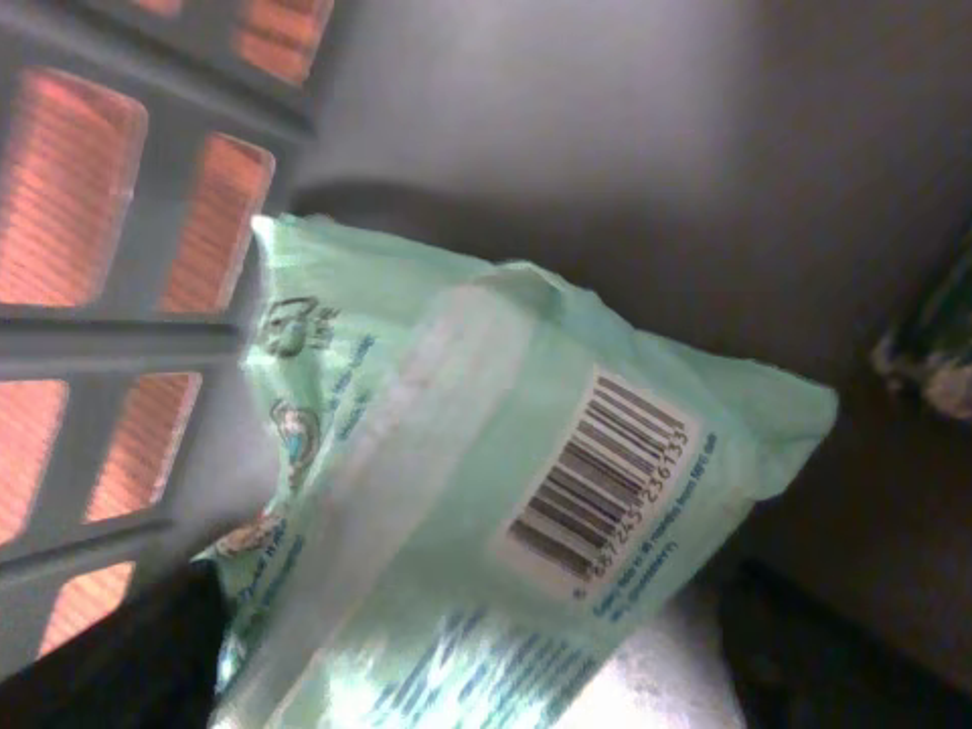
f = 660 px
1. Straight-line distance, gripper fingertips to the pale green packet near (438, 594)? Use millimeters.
~9 millimeters
